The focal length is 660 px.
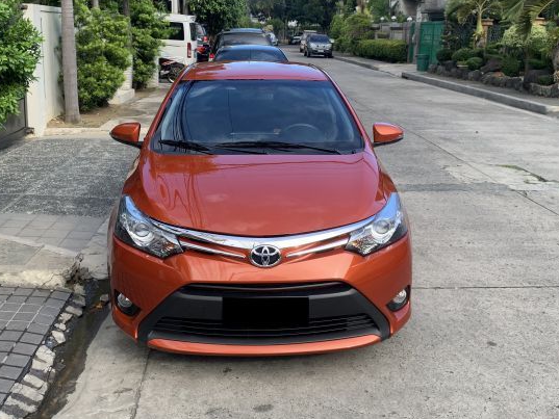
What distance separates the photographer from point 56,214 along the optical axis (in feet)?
21.3

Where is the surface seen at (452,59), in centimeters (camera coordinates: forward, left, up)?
(2644, -687, 598)

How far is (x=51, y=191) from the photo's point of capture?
729 cm

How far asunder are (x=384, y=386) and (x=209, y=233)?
125 centimetres

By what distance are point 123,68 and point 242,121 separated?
9.50 meters

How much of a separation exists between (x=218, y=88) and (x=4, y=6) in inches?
69.6

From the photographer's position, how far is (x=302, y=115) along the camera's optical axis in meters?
4.85

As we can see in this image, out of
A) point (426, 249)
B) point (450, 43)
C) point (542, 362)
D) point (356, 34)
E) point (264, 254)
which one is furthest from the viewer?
point (356, 34)

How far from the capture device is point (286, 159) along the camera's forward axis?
4.20 m

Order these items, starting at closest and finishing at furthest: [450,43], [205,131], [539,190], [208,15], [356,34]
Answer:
[205,131], [539,190], [450,43], [208,15], [356,34]

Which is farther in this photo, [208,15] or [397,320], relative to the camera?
[208,15]

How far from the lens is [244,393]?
11.5 ft

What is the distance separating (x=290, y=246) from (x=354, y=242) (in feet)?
1.17

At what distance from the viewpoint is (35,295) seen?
178 inches

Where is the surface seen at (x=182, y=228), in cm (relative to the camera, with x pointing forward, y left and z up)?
(343, 50, -10)

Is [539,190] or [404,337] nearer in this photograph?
[404,337]

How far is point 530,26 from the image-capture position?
58.9ft

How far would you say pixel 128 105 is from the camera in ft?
49.2

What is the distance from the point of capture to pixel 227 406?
3.40m

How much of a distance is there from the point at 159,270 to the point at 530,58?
1842 centimetres

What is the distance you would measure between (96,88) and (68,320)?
29.4ft

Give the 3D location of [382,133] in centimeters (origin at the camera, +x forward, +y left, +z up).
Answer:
(500, -77, 57)

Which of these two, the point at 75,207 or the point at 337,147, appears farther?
the point at 75,207
